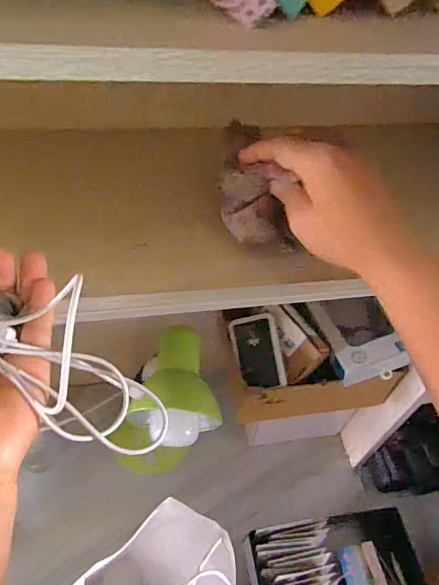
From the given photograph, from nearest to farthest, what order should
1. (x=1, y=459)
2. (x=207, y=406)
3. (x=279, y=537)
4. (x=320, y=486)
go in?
(x=1, y=459), (x=207, y=406), (x=279, y=537), (x=320, y=486)

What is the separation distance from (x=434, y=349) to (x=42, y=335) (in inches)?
9.83

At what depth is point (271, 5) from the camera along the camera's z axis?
24.2 cm

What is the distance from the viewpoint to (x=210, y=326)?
774 millimetres

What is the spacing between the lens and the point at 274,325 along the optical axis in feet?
1.956

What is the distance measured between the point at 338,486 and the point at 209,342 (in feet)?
1.100

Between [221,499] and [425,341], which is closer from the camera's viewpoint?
[425,341]

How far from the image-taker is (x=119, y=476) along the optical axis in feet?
2.375

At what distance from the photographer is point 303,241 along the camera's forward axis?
32.5cm

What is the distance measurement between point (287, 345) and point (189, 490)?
13.65 inches

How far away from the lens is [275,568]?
54.2cm

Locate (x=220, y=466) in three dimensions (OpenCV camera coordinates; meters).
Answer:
(0.001, 0.309, 0.761)

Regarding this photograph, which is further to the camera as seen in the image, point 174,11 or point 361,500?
point 361,500

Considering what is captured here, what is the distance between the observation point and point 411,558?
58.3cm

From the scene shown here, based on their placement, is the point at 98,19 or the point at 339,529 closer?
the point at 98,19

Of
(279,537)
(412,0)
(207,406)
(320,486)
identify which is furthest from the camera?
(320,486)

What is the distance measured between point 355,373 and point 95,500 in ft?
1.532

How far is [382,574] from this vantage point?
1.907ft

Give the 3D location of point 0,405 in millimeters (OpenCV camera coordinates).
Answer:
(-116, 60, 230)

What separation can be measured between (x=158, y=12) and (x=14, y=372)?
0.230 metres

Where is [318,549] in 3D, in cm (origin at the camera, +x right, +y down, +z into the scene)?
(13.5, 35.1, 57.7)

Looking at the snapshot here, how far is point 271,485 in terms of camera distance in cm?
74.5

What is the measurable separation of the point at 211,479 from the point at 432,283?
1.936 ft
